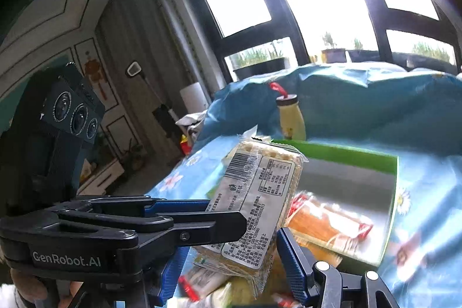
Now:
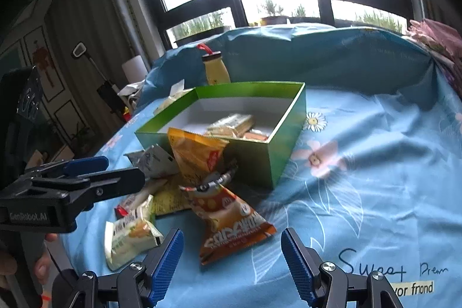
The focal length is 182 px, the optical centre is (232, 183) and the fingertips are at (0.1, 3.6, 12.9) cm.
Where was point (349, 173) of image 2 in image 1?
[428, 271]
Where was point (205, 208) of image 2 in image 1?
out of view
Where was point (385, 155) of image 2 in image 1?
[458, 245]
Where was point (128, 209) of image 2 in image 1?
[200, 292]
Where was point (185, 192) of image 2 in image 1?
[280, 305]
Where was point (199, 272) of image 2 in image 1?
out of view
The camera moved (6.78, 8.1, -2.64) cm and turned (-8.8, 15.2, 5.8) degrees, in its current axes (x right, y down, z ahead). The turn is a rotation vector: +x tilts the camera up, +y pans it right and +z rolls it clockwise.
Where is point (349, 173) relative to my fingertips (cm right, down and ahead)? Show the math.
Same point in image 1: (428, 271)
Lens distortion: too large to triangulate
Depth by eye ≈ 20.7 cm
Right of the camera ≈ 15.6 cm
Down from the camera ≈ -1.4 cm
Offset = (right, down, depth) − fingertips = (15.6, -1.4, 20.7) − (0.1, 3.6, 12.9) = (15.5, -5.0, 7.8) cm
Would closing now pinch that exact spot? no
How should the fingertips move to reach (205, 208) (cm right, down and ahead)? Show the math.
Same point in image 1: out of view, so can't triangulate
Depth by eye ≈ 18.2 cm
Right of the camera = (x − centre x) × depth ÷ focal length = (205 − 232) × 18.2 ÷ 182 = -2.7 cm
Down from the camera = (y − centre y) × depth ÷ focal length = (208 − 183) × 18.2 ÷ 182 = 2.5 cm
Offset = (right, down, depth) − fingertips = (-2.7, 2.5, 18.2) − (0.1, 3.6, 12.9) = (-2.8, -1.1, 5.3) cm
Would closing now pinch that exact spot? no
